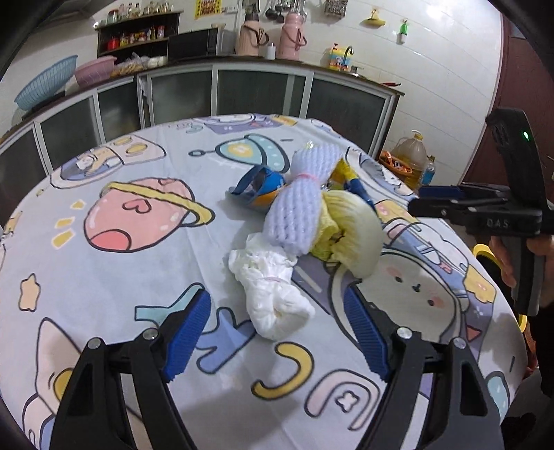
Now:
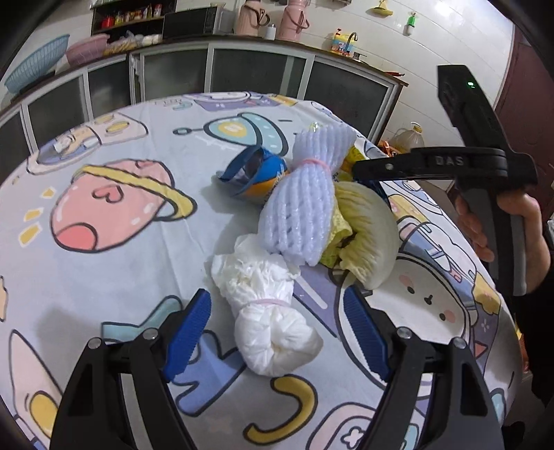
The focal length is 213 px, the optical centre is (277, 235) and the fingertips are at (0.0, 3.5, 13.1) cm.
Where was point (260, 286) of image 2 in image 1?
[266, 268]
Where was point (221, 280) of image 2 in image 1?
[235, 268]
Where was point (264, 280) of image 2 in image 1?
[268, 264]
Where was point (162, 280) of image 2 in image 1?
[188, 271]
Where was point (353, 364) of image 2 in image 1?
[344, 336]
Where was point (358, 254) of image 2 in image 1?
[346, 247]
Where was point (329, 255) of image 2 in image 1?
[322, 250]
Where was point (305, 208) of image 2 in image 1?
[298, 210]
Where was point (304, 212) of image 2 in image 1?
[297, 213]
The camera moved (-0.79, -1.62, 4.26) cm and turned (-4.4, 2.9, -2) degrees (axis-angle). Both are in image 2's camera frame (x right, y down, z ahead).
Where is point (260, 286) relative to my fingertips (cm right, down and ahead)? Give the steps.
Match in image 1: (266, 268)
Lens distortion: small
With the camera's turn undone = (266, 268) rotated by (4.4, -2.9, 2) degrees = (254, 251)
Disparity in y = 251 - 286 = -35 px
Pixels from centre = 251 - 235 = 16 px
Depth = (focal length * move down - pixels from centre * move ahead) / disparity = (213 * (-1.62) - 16 * 4.26) / (-35) = (-345.06 - 68.16) / (-35) = -413.22 / (-35) = 11.8 cm
Right of the camera = (x - centre x) * depth / focal length = (260 - 277) * 11.8 / 213 = -0.9 cm
Down from the camera = (y - centre y) * depth / focal length = (286 - 235) * 11.8 / 213 = 2.8 cm
Offset = (right, down, depth) - fingertips = (-0.9, 2.8, 11.8) - (0.0, 3.5, 13.1) = (-0.9, -0.7, -1.3) cm
Between the fingers? yes
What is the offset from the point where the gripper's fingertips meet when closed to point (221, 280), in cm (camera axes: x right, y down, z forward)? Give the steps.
Match in image 1: (235, 268)
Lens distortion: small
With the camera's turn undone = (235, 268) rotated by (4.4, -2.9, 2) degrees = (223, 250)
Disparity in y = 250 - 280 = -30 px
Pixels from centre = 250 - 235 = 15 px
Depth = (focal length * move down - pixels from centre * move ahead) / disparity = (213 * (-1.62) - 15 * 4.26) / (-30) = (-345.06 - 63.9) / (-30) = -408.96 / (-30) = 13.6 cm
Right of the camera: about -3.7 cm
Down from the camera: about 3.0 cm
Offset = (right, down, depth) - fingertips = (-3.7, 3.0, 13.6) - (0.0, 3.5, 13.1) = (-3.7, -0.5, 0.5) cm
Between the fingers? maybe
